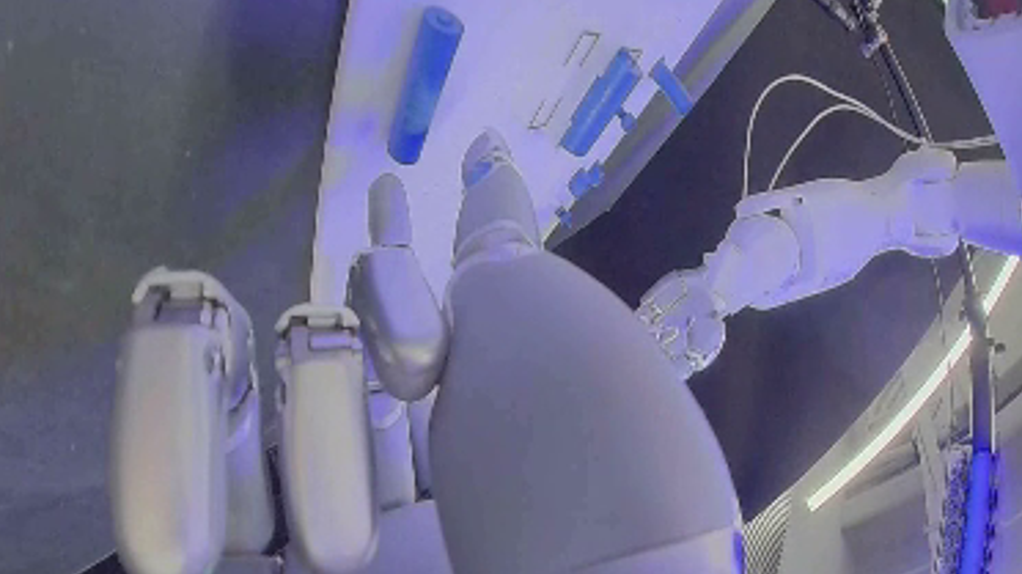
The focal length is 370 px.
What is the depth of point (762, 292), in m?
0.345
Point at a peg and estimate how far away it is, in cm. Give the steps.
Position in the image: (421, 78)
Opposite edges: (396, 159), (447, 8)
Size in the image = sqrt((447 - 396)^2 + (159 - 8)^2) = 159 px
Actual size: about 4.9 cm
Distance = focal length * actual size / size in the image = 370 * 4.9 / 159 = 11.4 cm
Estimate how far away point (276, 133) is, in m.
0.108
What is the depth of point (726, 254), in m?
0.360
